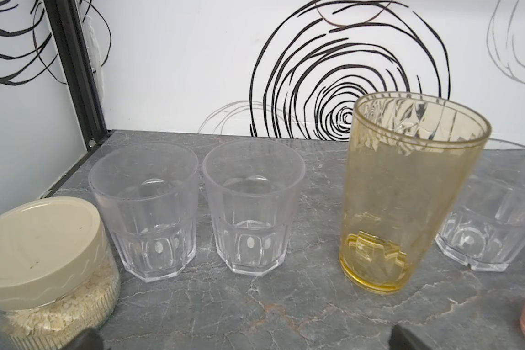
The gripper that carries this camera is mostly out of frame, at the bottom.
The side of the gripper that the amber tumbler seen at <384, 194> is on is the right.
Counting only the direction the gripper points, the wide beige-lidded jar seen at <40, 269> is ahead of the jaw tips by 8.0 centimeters.
With respect to the gripper tips, the lateral displacement of the wide beige-lidded jar seen at <40, 269> is 12.2 centimeters to the left.
The fingertips would draw level with the amber tumbler seen at <384, 194> after a forward move of 11.7 centimeters.
